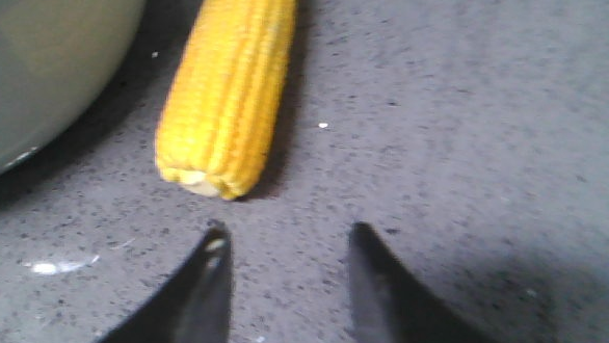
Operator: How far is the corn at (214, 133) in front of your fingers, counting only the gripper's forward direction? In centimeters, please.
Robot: Around 10.0 cm to go.
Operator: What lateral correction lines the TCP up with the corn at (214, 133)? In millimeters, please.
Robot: About 30 mm left.
